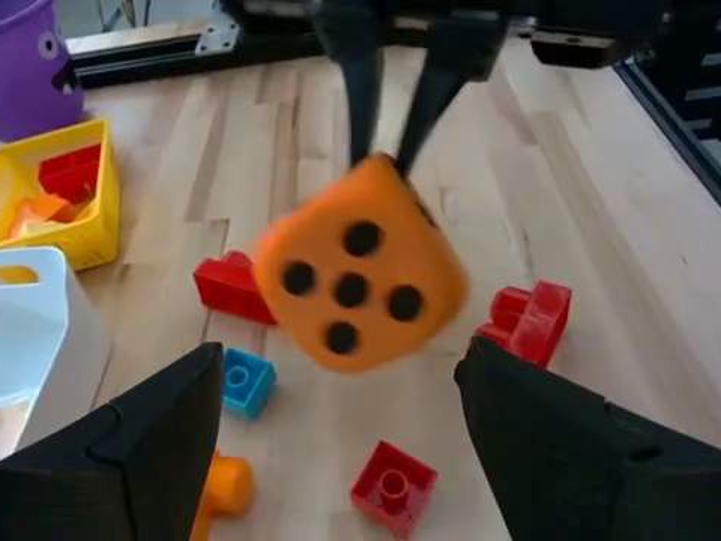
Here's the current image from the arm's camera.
Determine whether the orange die near (359, 271) is narrower than 5.8cm. -> no
Which one is more distant from the lens: the orange die near (359, 271) or the blue block near (250, 370)? -> the blue block
Could you tell me how far apart the orange die near (359, 271) and the orange block near (229, 486) really are? -> 13.1cm
